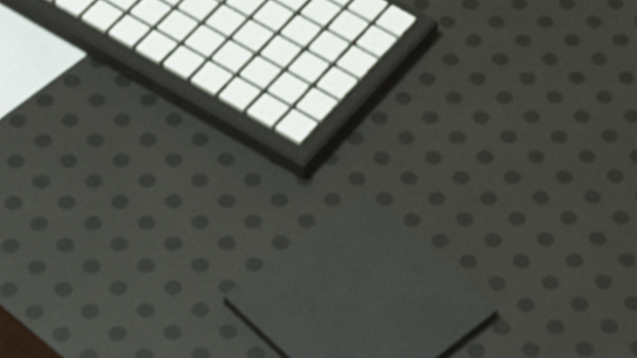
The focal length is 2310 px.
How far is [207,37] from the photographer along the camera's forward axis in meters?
1.289

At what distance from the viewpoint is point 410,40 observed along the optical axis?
129.5cm

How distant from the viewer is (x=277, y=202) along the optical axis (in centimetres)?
124.0

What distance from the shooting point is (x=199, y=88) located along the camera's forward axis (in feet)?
4.166

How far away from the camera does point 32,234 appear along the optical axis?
1223 millimetres

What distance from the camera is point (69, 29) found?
1.295m

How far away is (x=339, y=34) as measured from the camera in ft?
4.243
